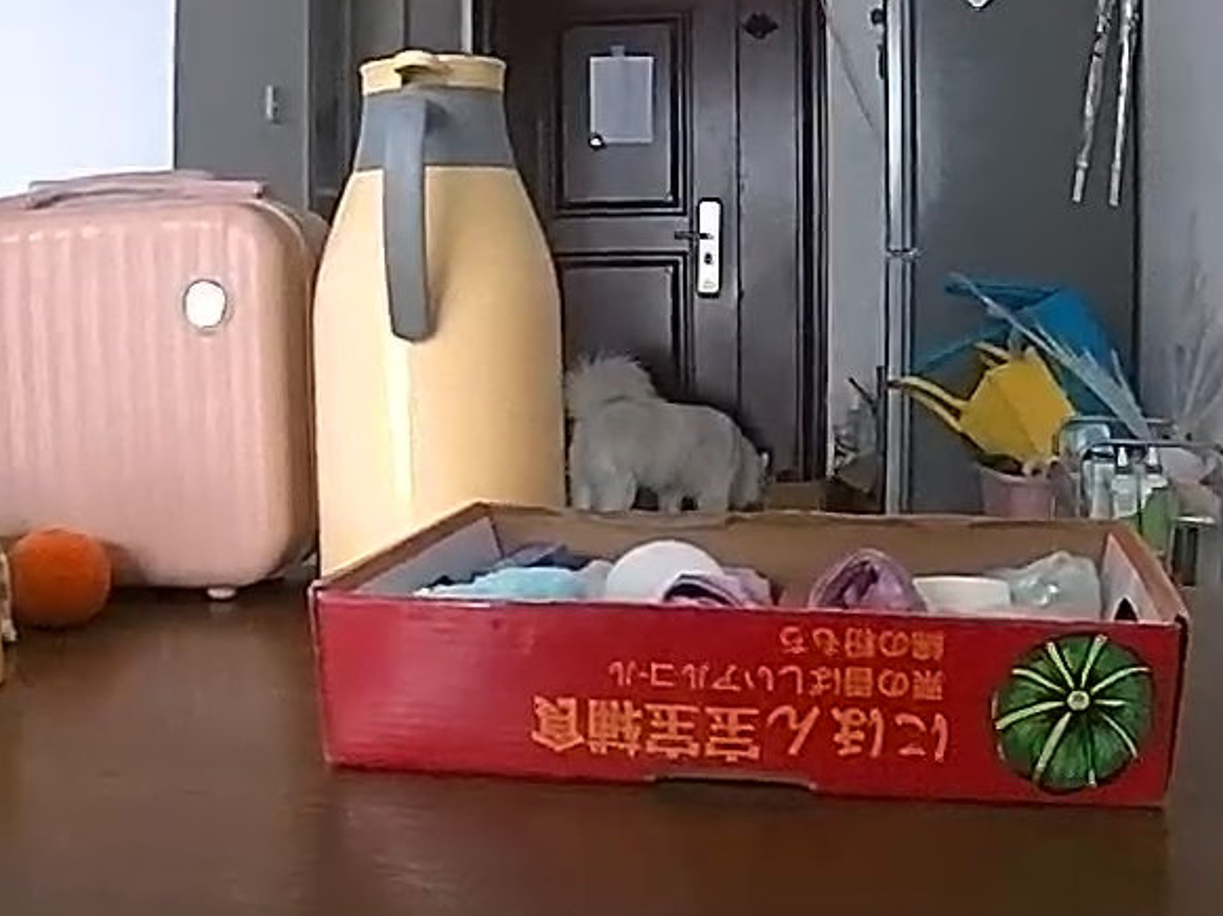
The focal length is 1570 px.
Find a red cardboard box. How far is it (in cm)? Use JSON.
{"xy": [612, 696], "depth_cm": 57.5}
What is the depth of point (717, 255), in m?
5.102
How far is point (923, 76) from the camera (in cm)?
326.2
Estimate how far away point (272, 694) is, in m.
0.714
